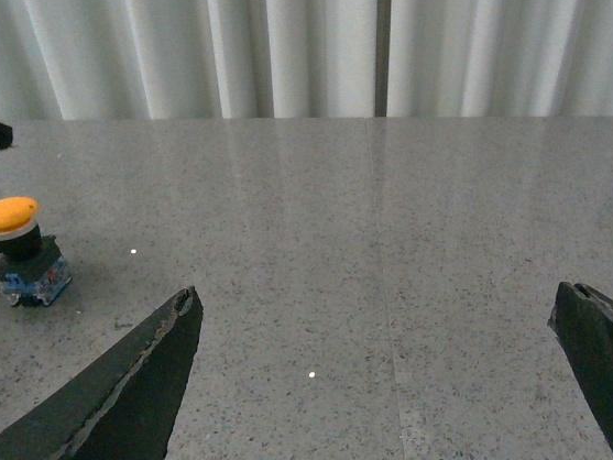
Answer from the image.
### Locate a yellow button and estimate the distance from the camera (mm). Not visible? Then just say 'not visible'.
<7, 216>, 294 millimetres

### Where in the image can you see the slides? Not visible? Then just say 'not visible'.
not visible

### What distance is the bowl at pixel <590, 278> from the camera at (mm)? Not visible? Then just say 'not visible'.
not visible

